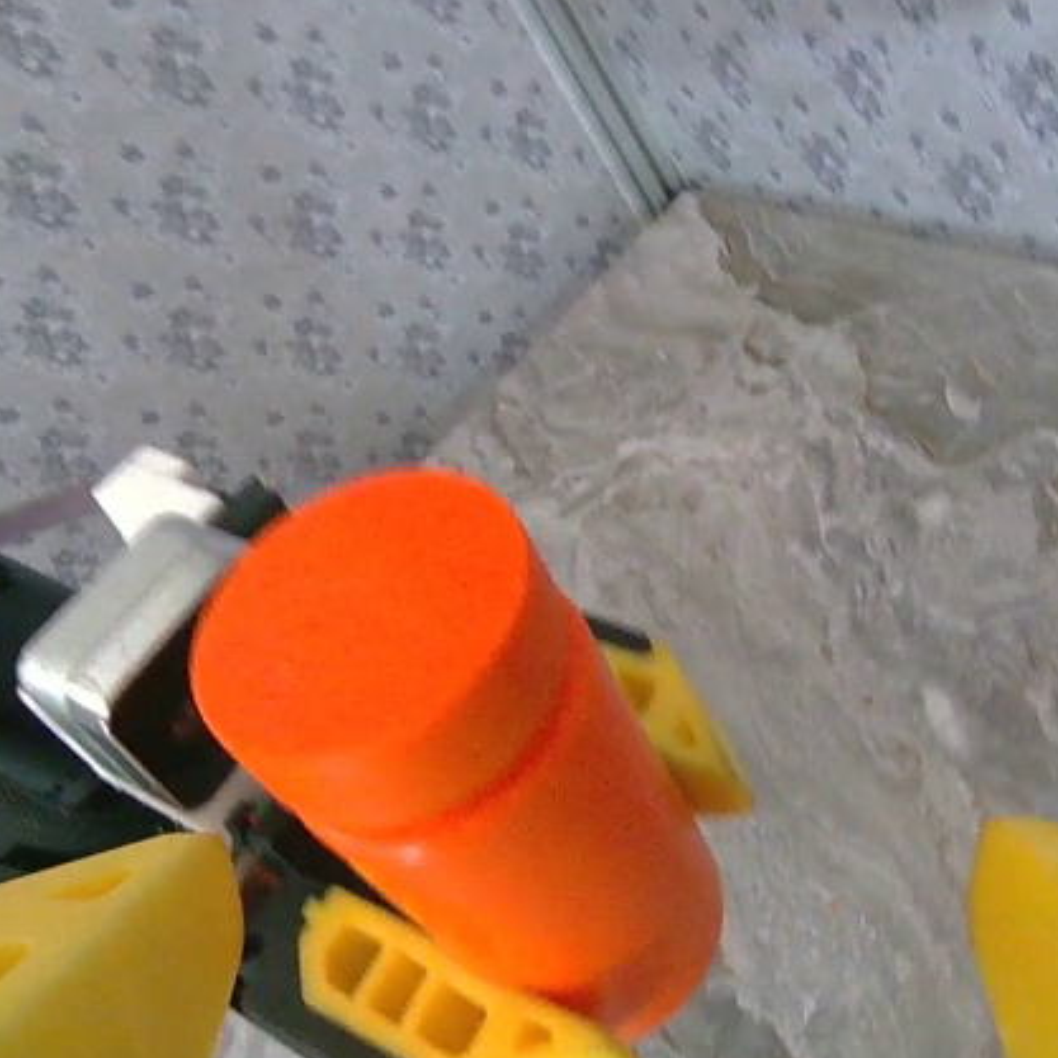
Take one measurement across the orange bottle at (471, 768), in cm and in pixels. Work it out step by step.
Real size ≈ 4.7 cm
Edge pixels: (365, 875), (595, 645)
Size in pixels = √((595 − 365)² + (875 − 645)²) = 325 px
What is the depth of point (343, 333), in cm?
74.3
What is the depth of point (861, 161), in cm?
63.2
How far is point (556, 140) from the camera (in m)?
0.79
